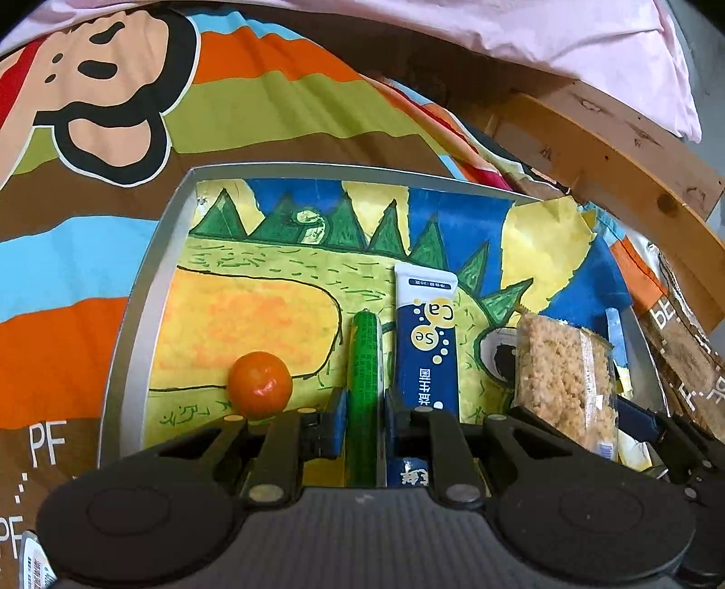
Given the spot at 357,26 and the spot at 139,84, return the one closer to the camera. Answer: the spot at 139,84
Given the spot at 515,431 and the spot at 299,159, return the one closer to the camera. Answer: the spot at 515,431
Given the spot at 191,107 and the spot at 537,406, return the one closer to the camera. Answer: the spot at 537,406
